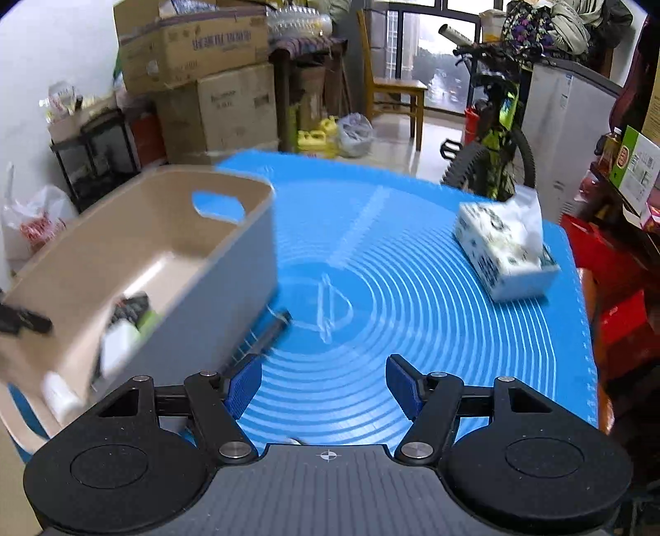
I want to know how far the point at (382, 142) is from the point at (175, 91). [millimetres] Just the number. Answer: 1506
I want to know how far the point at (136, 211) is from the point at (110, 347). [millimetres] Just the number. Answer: 176
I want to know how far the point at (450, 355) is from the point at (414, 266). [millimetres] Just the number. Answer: 125
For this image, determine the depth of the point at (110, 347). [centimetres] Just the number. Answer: 22.2
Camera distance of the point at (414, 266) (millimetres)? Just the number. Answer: 361
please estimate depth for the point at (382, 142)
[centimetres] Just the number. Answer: 192.4
